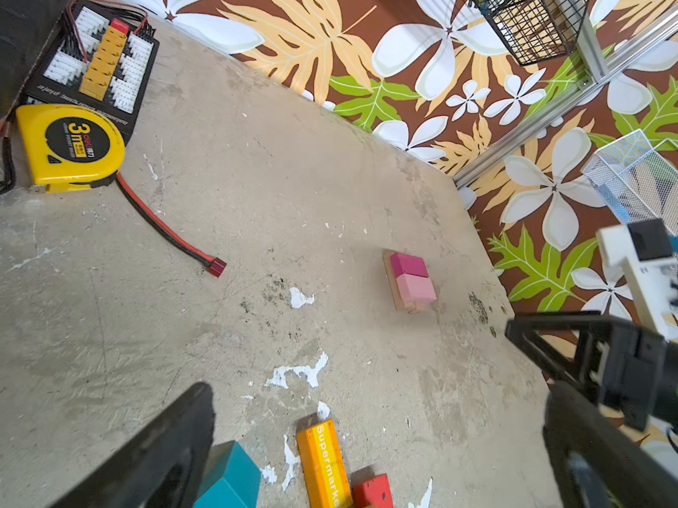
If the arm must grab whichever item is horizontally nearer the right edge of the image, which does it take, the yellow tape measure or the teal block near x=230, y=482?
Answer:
the teal block
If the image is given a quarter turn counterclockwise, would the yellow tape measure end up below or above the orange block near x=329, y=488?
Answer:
below
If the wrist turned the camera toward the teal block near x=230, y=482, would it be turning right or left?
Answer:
left
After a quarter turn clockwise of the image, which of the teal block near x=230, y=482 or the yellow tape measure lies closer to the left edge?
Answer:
the teal block
